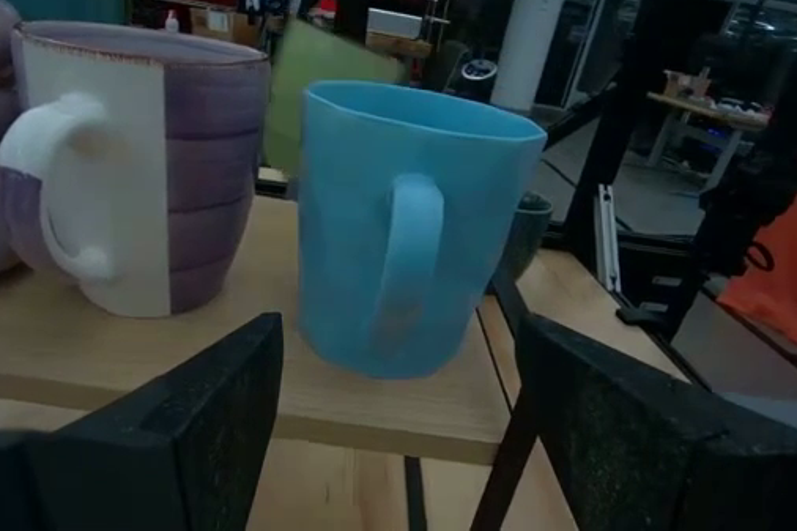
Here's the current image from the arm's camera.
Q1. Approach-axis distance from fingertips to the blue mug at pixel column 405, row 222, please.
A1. ~1.4 in

